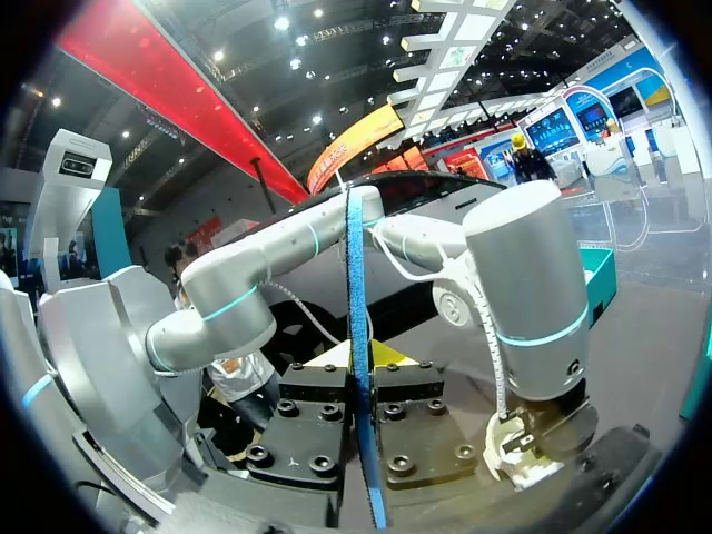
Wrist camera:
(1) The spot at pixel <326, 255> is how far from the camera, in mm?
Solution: Roughly 2630 mm
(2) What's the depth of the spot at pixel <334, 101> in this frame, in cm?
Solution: Roughly 542.0 cm
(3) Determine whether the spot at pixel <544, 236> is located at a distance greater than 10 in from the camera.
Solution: No
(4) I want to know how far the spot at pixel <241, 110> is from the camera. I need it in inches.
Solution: Roughly 173.2 in
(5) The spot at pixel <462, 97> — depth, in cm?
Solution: Roughly 589.6 cm
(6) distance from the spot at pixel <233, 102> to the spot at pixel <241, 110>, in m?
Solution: Roughly 0.368 m
